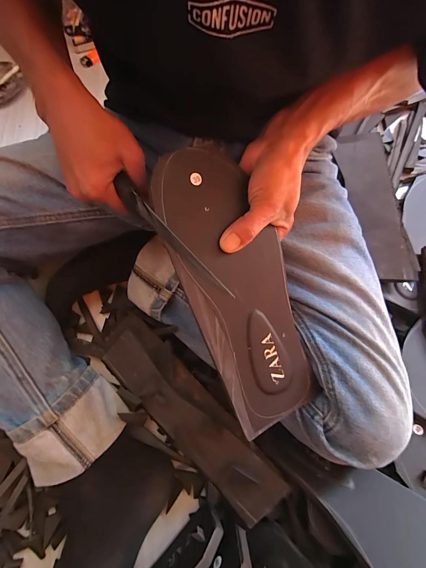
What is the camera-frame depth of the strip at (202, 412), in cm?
34.8
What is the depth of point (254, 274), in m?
0.266
